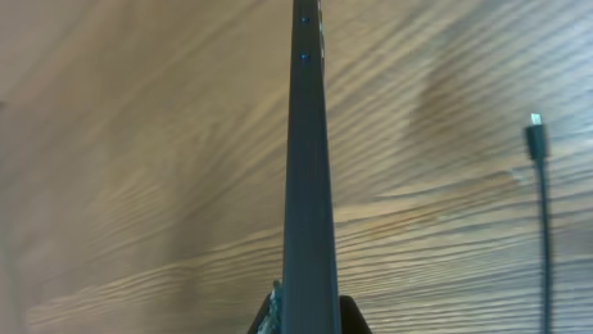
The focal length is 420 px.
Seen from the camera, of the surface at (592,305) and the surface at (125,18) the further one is the surface at (125,18).
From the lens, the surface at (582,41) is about 0.231 m away.
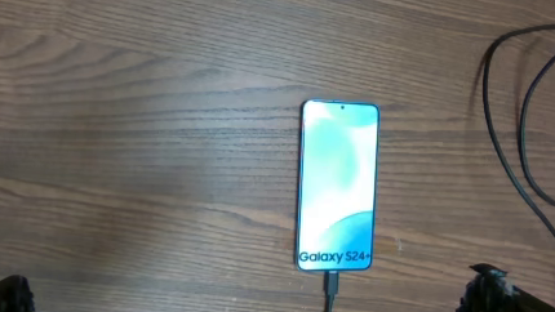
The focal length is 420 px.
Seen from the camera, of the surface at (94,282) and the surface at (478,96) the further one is the surface at (478,96).
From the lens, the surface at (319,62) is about 0.394 m away.
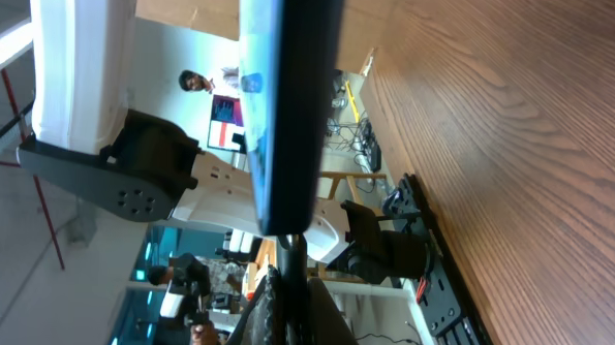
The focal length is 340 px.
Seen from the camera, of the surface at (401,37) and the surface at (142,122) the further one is the surface at (401,37).
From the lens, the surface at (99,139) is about 0.276 m away.
